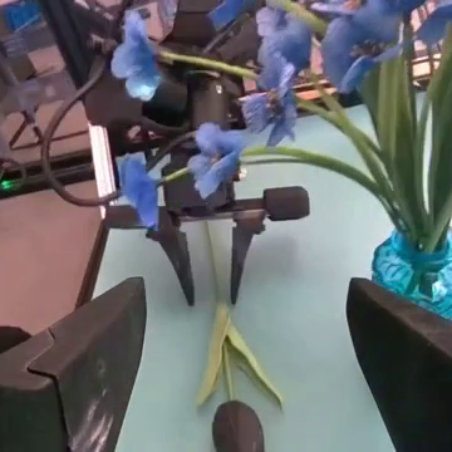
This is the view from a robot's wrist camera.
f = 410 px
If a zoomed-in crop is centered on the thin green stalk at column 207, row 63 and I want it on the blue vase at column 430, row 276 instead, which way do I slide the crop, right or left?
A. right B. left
A
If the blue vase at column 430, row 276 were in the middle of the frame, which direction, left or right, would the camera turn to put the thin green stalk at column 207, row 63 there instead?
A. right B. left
B
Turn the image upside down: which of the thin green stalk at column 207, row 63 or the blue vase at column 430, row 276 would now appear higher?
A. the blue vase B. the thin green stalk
A
